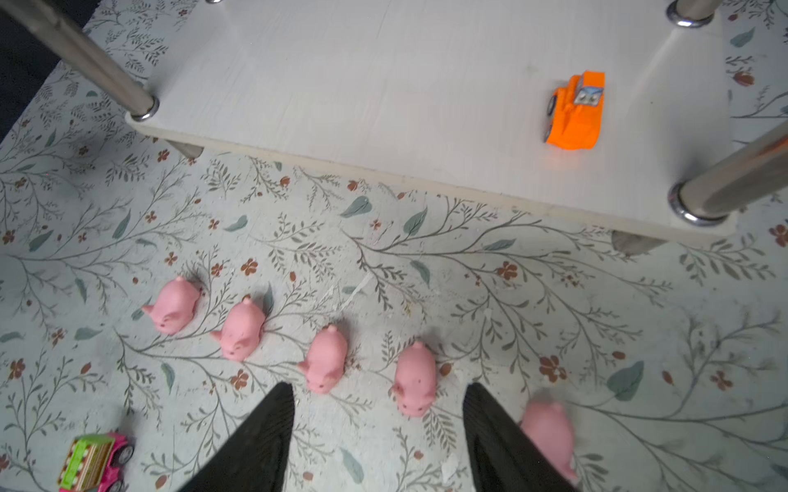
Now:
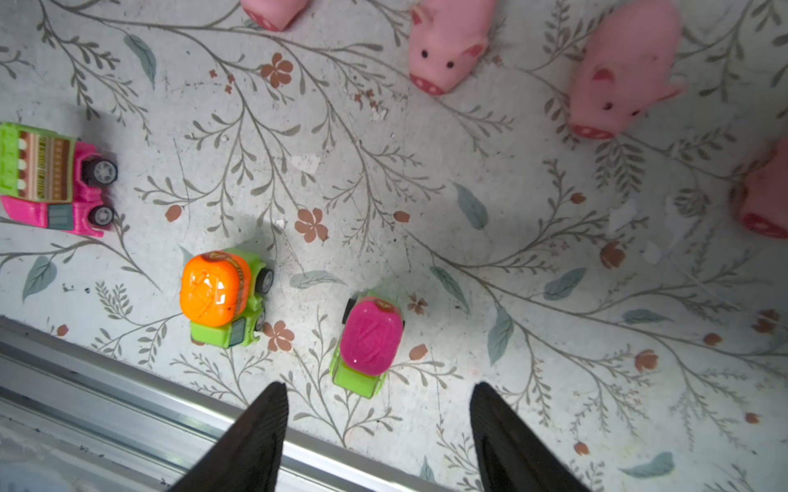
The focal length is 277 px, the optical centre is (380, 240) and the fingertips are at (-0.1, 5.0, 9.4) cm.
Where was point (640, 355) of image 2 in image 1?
out of view
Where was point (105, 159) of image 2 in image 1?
[128, 445]
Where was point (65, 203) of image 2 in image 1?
[94, 487]
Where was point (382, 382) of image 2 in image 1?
out of view
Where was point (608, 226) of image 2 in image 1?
[442, 476]
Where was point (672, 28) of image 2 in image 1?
[426, 363]
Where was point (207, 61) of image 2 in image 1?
[202, 376]
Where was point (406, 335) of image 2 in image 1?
out of view
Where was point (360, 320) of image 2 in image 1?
out of view
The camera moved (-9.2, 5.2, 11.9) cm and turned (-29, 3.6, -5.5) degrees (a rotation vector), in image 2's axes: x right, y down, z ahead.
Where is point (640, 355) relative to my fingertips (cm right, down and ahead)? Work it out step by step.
Match in image 1: out of view, so can't triangulate
Depth ≈ 14.4 cm
Right of the camera ≈ 13.7 cm
Down from the camera ≈ 5.7 cm
Offset = (right, down, depth) - fingertips = (13.7, 5.7, 14.4) - (-0.1, 5.0, 9.4) = (13.8, 0.7, 5.0) cm
If I closed now, would that point be between the fingertips? no
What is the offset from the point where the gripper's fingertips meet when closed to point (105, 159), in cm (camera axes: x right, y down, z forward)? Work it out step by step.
Match in image 1: (128, 445)
Lens distortion: small, but non-square pixels can throw off triangulation
Depth ≈ 14.8 cm
Right of the camera ≈ -14.7 cm
Down from the camera ≈ -4.0 cm
Offset = (right, down, depth) - fingertips = (-14.7, -4.0, 14.8) - (-0.1, 5.0, 9.4) = (-14.6, -9.0, 5.4) cm
If I closed now, would that point be between the fingertips? no
